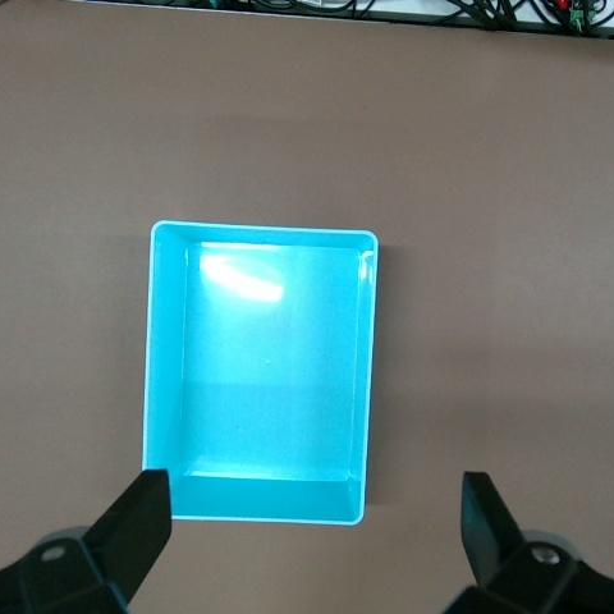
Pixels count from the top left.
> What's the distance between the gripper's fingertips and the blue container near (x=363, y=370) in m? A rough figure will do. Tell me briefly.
approx 0.42 m
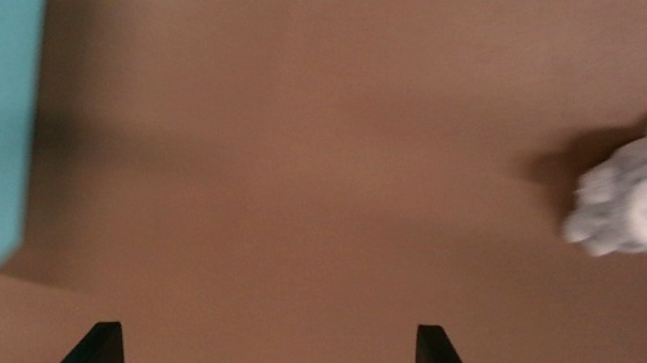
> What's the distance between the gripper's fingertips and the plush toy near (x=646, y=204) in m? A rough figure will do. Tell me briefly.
approx 0.28 m
